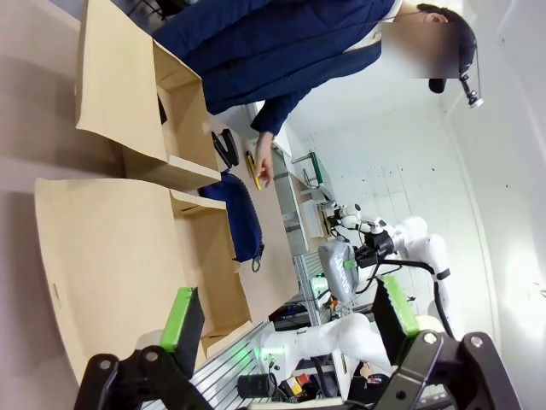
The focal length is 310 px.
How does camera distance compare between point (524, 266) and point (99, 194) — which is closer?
point (99, 194)

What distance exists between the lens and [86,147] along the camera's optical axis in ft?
1.252

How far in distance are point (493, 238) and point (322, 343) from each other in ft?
9.935

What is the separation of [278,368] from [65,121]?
99.5 centimetres

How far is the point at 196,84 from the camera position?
2.019ft

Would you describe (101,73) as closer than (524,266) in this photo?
Yes

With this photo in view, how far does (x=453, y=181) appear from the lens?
10.915 ft

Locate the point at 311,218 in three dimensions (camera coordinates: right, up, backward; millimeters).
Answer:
(283, -63, -2237)

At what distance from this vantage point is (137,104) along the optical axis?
1.205 ft

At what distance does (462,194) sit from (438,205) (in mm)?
362

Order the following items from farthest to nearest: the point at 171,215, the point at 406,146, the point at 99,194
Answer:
the point at 406,146, the point at 171,215, the point at 99,194

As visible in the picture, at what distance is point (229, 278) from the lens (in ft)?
1.900

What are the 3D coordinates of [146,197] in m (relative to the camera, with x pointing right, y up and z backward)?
(-0.159, 0.015, -0.367)

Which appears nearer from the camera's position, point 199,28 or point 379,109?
point 199,28

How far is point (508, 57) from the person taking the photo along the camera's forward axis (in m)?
1.993

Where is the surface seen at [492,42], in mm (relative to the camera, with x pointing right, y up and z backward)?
(2119, 1611, -2122)

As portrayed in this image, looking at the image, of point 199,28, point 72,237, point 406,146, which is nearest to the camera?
point 72,237

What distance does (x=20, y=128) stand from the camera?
272 millimetres

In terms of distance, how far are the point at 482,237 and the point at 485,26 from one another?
92.80 inches

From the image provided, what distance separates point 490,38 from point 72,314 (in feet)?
11.356

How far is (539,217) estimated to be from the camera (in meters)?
2.081

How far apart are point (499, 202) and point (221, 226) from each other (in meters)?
3.309

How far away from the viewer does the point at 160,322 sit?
12.75 inches
